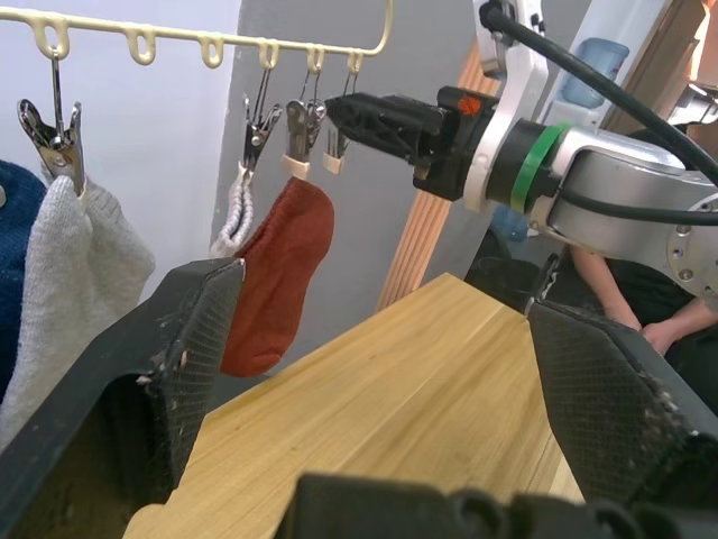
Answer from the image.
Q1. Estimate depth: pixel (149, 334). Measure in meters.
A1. The distance between the lens and pixel (149, 334) is 0.066 meters.

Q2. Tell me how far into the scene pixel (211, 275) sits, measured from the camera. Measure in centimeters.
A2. From the viewpoint of this photo, pixel (211, 275) is 8.1 centimeters away.

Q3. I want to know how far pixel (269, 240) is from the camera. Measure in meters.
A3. The range from the camera to pixel (269, 240) is 0.288 meters.

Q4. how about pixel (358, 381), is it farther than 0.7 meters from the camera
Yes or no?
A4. no

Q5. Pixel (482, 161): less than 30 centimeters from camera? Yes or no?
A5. yes

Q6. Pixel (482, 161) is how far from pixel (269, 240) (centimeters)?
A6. As the crow flies, pixel (269, 240) to pixel (482, 161) is 14.1 centimeters.

